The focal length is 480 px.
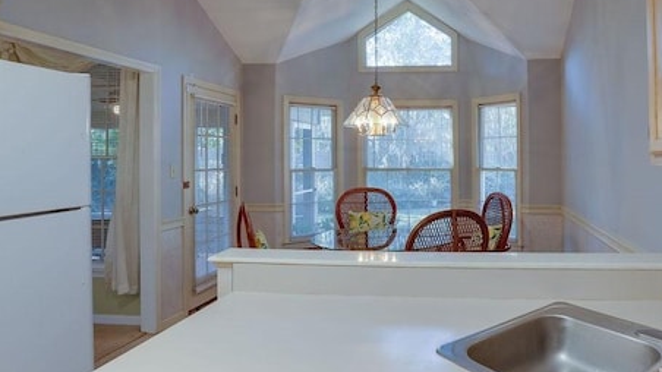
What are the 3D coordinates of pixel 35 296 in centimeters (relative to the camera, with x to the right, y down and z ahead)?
(-106, 40, 179)

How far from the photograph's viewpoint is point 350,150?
216 inches

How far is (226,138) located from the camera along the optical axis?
188 inches

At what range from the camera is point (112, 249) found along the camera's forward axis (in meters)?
3.95

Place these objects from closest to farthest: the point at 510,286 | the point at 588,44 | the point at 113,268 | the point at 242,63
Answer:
the point at 510,286, the point at 588,44, the point at 113,268, the point at 242,63

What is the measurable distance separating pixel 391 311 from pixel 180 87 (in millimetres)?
3124

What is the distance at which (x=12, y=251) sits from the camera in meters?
1.70

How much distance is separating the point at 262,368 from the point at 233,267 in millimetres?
616

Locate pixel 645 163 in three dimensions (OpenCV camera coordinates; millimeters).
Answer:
(1450, -105, 2158)

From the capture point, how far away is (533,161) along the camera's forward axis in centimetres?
448

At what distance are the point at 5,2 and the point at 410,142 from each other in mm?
3936

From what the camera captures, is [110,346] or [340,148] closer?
[110,346]

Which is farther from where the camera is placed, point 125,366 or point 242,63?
point 242,63

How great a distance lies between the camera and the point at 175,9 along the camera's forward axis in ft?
12.7

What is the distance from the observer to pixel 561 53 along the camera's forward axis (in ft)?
13.6

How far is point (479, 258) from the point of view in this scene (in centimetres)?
158

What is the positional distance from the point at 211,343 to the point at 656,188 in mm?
1939

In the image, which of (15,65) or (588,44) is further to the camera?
(588,44)

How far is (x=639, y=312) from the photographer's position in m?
1.37

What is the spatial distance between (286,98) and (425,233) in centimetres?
290

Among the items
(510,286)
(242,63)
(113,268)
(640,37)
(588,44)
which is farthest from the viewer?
(242,63)

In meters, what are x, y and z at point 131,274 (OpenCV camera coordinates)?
(-1.60, 0.71, 3.94)

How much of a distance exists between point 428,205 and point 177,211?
2.76 meters
